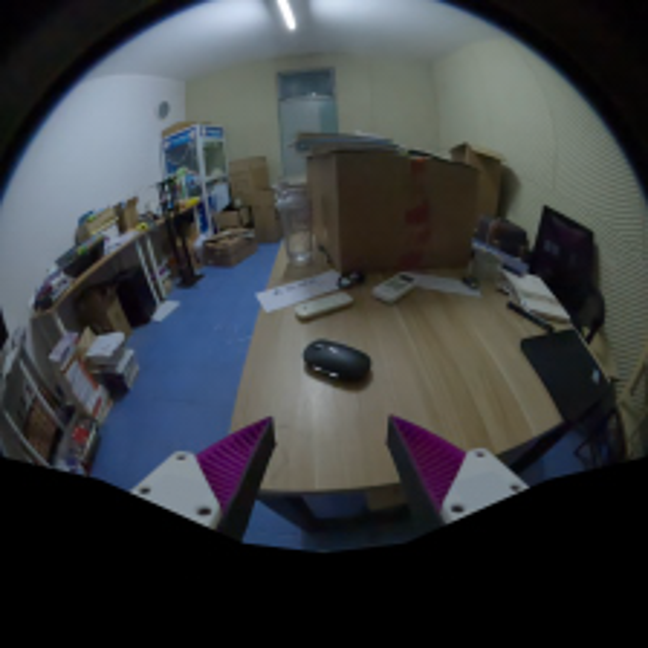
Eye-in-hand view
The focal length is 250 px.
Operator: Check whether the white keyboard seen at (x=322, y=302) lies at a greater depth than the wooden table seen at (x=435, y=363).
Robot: yes
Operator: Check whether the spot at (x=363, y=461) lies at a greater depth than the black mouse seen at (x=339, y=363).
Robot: no
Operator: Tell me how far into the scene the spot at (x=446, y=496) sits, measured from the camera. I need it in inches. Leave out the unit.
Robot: 2.8
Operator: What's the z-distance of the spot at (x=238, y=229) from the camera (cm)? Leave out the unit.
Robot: 286.9
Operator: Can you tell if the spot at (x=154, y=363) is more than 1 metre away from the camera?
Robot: yes
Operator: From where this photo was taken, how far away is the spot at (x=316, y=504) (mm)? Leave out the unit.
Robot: 652
